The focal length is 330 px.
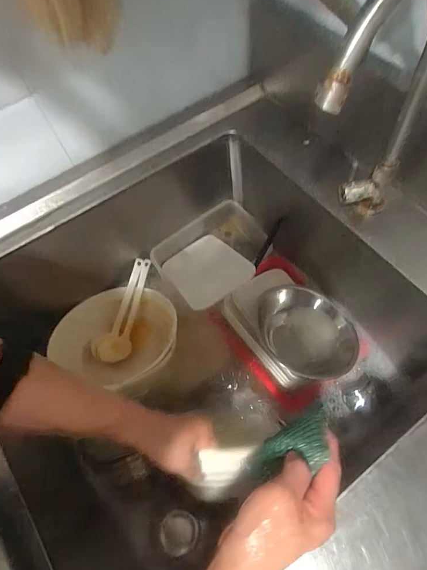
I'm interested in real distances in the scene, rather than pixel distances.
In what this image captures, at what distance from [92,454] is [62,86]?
506 mm

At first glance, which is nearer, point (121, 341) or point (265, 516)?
point (265, 516)

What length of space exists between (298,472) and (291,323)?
39.2cm

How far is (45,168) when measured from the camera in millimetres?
542

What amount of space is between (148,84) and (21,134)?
49.1 cm

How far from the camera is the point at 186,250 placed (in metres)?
0.74

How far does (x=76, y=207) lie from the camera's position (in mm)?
533

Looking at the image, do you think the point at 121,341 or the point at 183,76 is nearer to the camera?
the point at 121,341

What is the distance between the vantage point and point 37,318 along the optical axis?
2.024 feet

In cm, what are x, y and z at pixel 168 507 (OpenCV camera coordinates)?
(-6.7, 33.4, 47.8)

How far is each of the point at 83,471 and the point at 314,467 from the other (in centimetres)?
36.7

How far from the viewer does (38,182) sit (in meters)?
0.55

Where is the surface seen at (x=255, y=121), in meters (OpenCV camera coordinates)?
(0.073, -0.271, 0.587)

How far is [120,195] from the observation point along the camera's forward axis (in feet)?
1.83

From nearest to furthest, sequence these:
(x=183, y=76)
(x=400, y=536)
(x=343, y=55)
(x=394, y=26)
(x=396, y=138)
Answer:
(x=343, y=55)
(x=400, y=536)
(x=396, y=138)
(x=394, y=26)
(x=183, y=76)

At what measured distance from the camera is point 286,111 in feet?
1.85

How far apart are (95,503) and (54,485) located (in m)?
0.06

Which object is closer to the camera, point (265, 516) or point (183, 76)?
point (265, 516)

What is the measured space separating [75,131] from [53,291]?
259 millimetres

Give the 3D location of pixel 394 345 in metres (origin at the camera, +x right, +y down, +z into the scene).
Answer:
(0.351, 0.118, 0.615)

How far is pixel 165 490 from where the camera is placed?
0.49 meters

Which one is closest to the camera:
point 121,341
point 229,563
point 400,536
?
point 229,563

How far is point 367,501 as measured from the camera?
0.966ft
